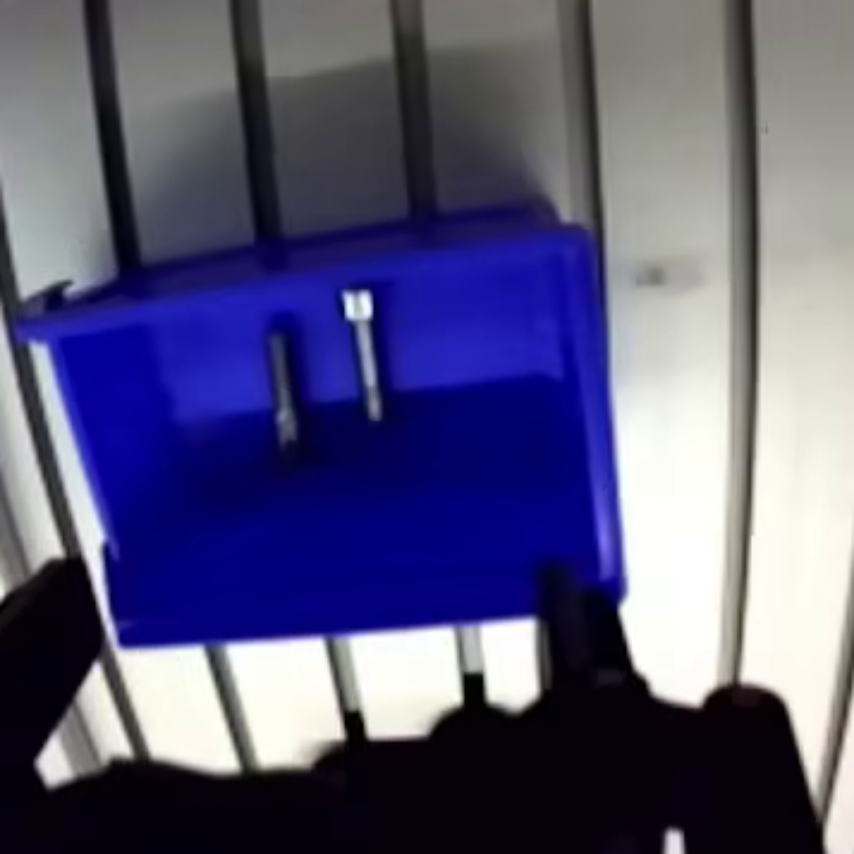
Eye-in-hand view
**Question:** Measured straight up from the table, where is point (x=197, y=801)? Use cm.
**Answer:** 20.8 cm

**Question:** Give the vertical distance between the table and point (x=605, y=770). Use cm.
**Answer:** 19.6 cm

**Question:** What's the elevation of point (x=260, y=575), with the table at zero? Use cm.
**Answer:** 5.0 cm

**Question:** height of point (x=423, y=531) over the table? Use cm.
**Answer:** 4.1 cm

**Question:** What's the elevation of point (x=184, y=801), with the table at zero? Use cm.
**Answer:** 20.8 cm

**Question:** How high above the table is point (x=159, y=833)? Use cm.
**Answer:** 21.4 cm

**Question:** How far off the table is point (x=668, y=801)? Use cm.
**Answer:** 19.2 cm

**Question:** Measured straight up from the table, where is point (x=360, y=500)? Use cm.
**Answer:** 2.5 cm

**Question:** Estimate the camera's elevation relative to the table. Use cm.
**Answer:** 28.0 cm

